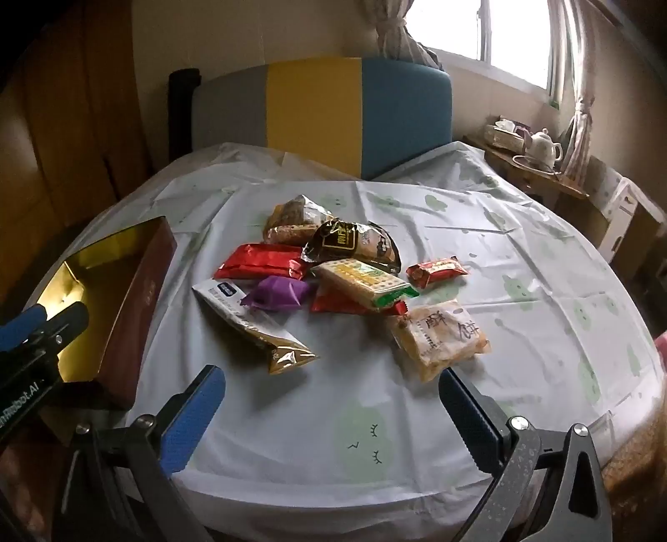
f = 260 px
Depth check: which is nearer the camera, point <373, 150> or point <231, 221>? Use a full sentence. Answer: Of point <373, 150> and point <231, 221>, the shallower in depth is point <231, 221>.
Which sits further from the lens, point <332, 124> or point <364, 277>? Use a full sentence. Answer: From the camera's viewpoint, the farther of point <364, 277> and point <332, 124> is point <332, 124>.
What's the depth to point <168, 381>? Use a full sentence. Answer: Point <168, 381> appears at a camera distance of 189 millimetres.
